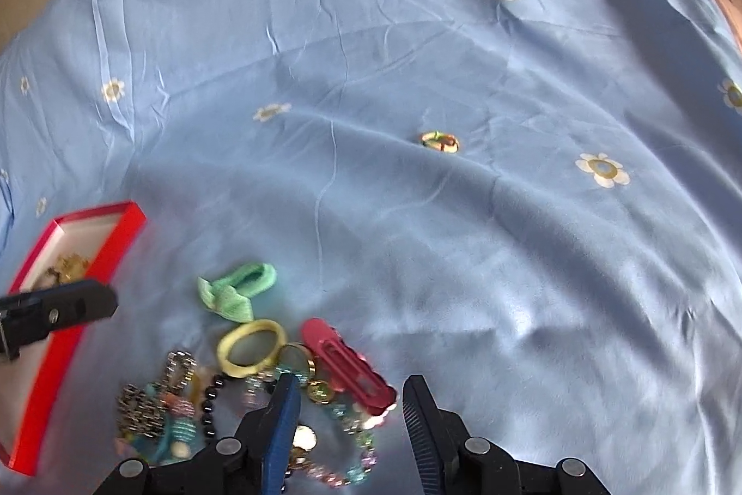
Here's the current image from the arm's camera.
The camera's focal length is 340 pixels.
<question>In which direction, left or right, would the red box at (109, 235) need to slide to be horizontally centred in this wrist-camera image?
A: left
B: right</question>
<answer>B</answer>
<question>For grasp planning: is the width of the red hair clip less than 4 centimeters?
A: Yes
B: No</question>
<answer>A</answer>
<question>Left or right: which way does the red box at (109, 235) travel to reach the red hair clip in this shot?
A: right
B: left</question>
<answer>A</answer>
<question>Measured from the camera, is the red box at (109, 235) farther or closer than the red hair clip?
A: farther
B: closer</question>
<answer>A</answer>
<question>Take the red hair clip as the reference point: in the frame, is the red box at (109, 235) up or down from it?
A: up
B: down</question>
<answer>A</answer>
